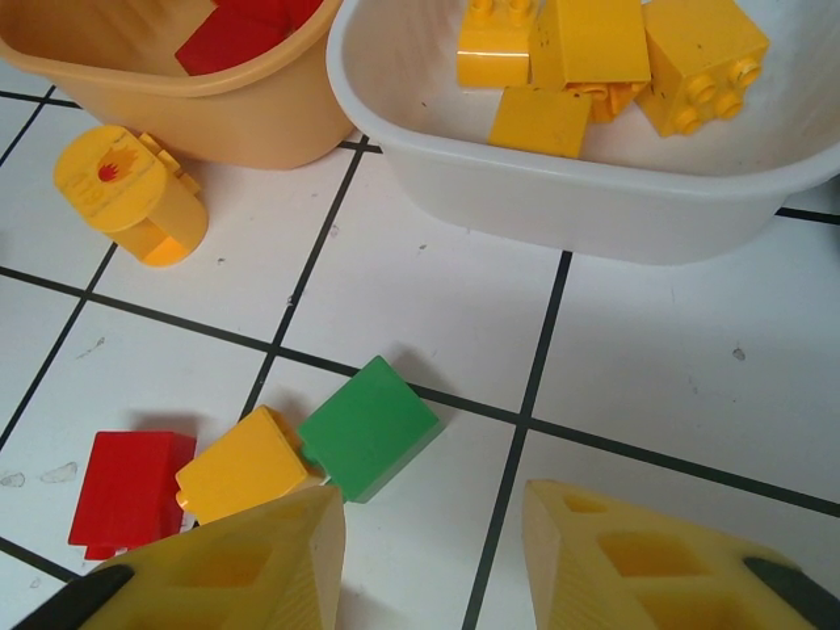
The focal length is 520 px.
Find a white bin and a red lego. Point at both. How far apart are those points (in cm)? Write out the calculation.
White bin: at (646, 197), depth: about 13.6 cm
Red lego: at (126, 508), depth: about 17.5 cm
Offset in the image plane: about 18.6 cm
Depth offset = 17.5 - 13.6 = 3.9 cm
Straight-line distance = sqrt(offset in the image plane^2 + depth offset^2) = sqrt(18.6^2 + 3.9^2) = 19.0 cm
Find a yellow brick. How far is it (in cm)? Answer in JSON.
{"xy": [706, 49], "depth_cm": 17.9}
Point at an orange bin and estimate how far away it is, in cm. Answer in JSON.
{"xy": [267, 112], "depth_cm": 19.2}
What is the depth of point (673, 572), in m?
0.069
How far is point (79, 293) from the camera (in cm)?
23.3
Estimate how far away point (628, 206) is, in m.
0.144
